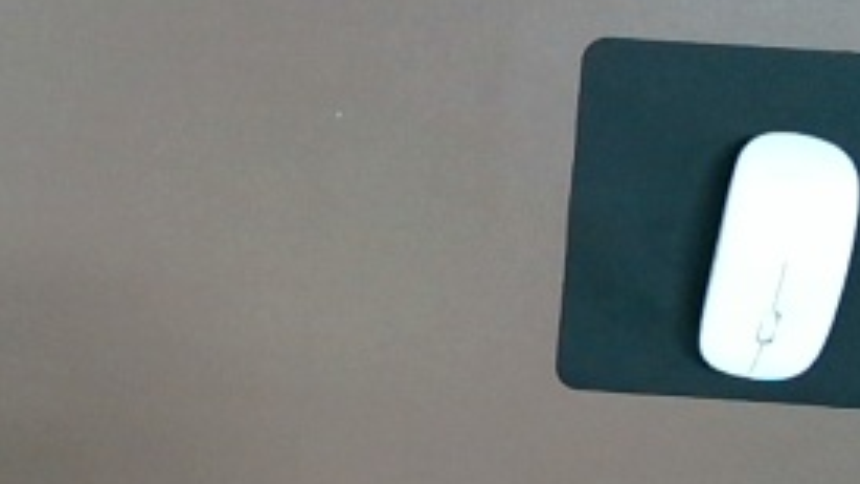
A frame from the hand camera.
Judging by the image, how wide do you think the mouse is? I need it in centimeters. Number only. 5.8
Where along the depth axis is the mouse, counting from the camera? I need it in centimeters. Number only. 53.6
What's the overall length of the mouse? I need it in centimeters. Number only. 11.1
